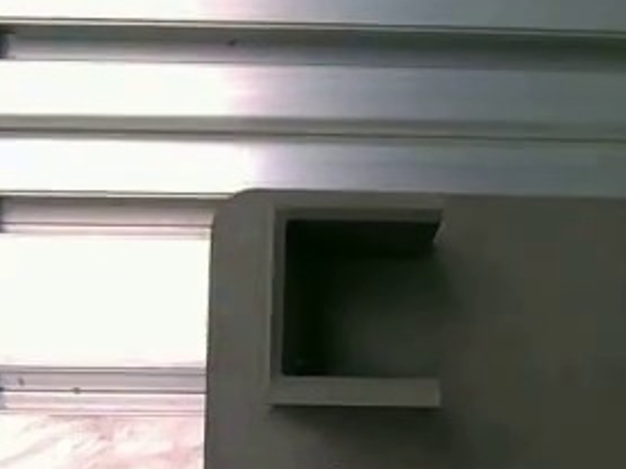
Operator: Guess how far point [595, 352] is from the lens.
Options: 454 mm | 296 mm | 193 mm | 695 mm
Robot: 193 mm
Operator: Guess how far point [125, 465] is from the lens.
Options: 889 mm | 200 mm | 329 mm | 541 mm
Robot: 200 mm
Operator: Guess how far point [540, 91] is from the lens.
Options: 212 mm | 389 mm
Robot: 212 mm
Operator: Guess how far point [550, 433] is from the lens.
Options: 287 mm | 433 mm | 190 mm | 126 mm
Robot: 190 mm
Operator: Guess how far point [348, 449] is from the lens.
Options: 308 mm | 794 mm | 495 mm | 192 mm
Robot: 192 mm
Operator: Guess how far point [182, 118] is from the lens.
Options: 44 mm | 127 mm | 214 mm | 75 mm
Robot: 214 mm
